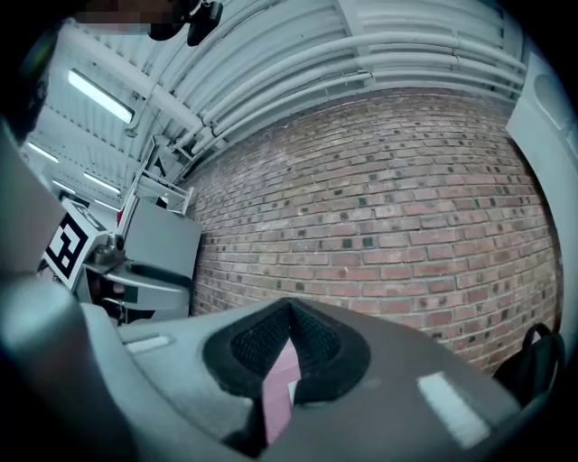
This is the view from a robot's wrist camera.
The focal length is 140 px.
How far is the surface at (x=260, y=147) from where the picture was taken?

about 105 cm

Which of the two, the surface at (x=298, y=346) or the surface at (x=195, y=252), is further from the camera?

the surface at (x=195, y=252)

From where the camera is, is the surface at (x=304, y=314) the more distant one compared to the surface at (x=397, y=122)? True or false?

false

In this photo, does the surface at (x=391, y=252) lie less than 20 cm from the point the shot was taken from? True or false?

false

